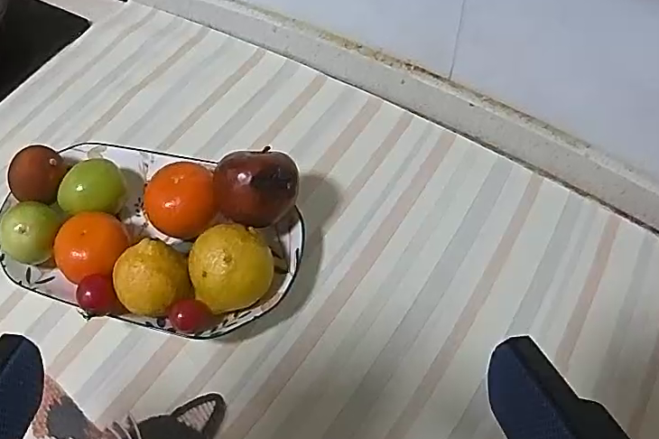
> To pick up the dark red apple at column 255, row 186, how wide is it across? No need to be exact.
6 cm.
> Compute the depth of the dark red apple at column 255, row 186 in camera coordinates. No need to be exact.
40 cm.
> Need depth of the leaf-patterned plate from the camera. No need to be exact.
44 cm.
